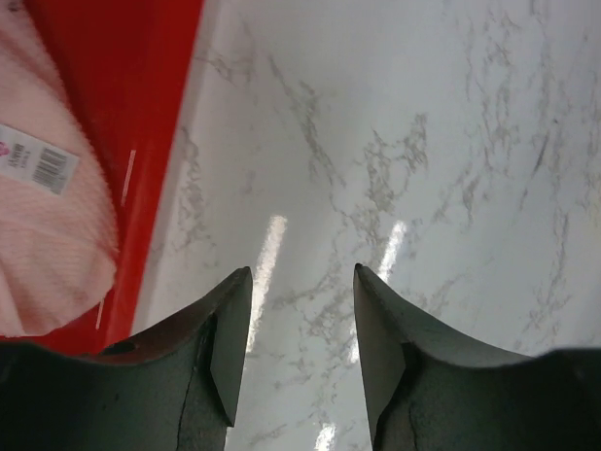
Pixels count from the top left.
- 30 inches: is the point at (440, 286) farther than that from the camera? Reply YES or NO.
- NO
- Compute the depth of the point at (252, 217) in camera coordinates.
- Approx. 12.1 inches
- Estimate the camera's range to the red tray at (154, 82).
- Approx. 10.2 inches
- Say which is nearer to the lens: the point at (576, 149) or the point at (282, 355).
- The point at (282, 355)
- Looking at this photo, what's the depth of the point at (339, 180)?
- Approx. 12.8 inches
